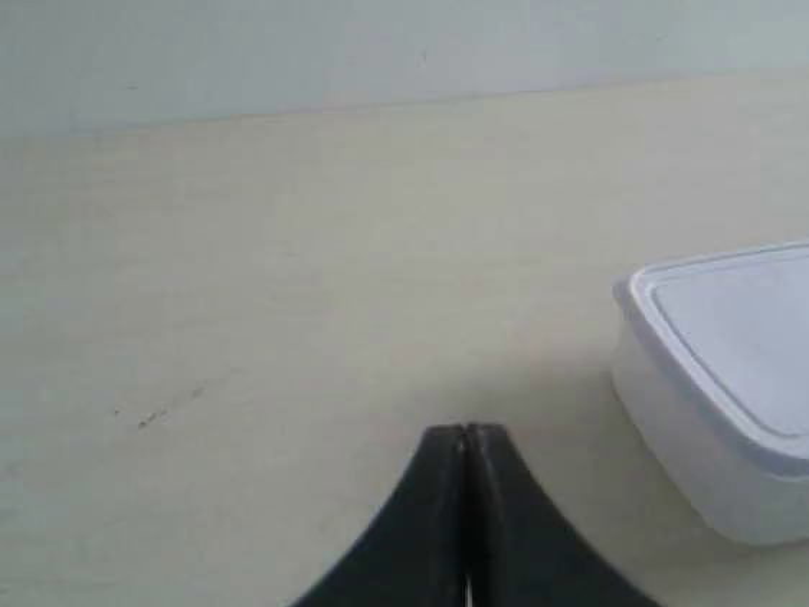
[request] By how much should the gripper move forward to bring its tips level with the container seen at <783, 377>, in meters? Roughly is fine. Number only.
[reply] 0.17
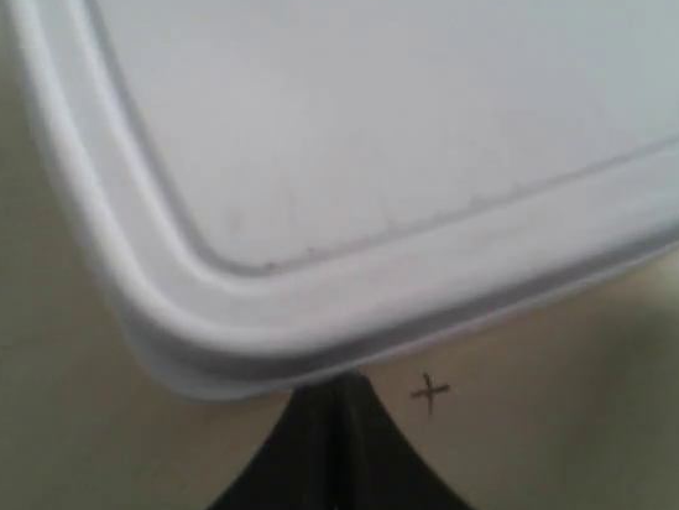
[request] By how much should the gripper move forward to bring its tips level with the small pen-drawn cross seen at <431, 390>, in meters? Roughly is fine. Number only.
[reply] 0.03
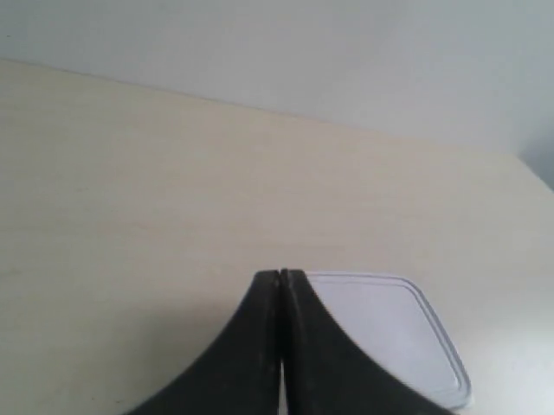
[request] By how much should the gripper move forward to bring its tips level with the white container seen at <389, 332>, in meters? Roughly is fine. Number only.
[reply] 0.28
